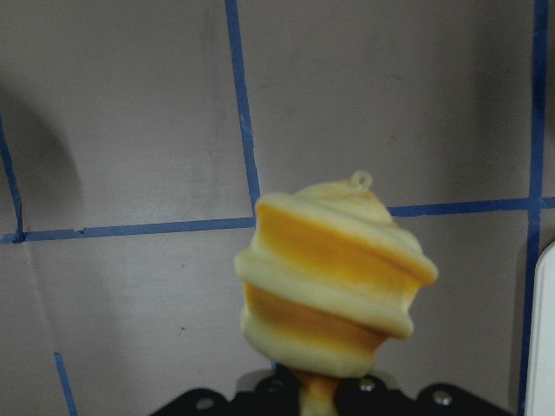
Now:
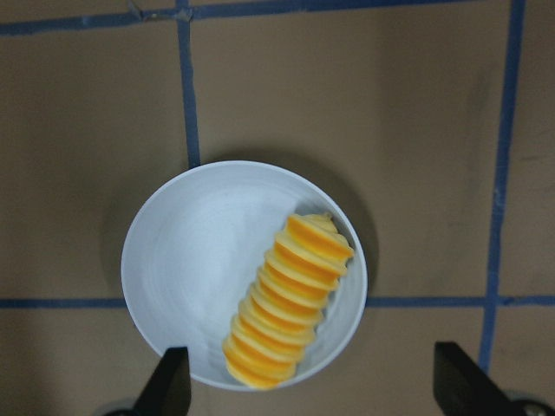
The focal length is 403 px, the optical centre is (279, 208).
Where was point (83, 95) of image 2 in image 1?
out of view
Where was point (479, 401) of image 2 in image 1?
on the gripper
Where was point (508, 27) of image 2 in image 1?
out of view
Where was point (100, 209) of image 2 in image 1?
out of view
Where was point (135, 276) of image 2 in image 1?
out of view
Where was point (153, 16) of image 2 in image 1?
out of view
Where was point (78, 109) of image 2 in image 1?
out of view
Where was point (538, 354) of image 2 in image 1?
hidden
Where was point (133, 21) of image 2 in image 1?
out of view
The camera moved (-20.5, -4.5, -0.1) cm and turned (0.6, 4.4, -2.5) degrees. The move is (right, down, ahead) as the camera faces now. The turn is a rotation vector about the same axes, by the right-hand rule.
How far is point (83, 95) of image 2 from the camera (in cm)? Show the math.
In image 1: out of view, so can't triangulate
Depth ≈ 35.6 cm
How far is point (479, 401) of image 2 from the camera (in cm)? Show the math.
In image 1: it moves with the camera, so can't triangulate
Depth ≈ 11.3 cm
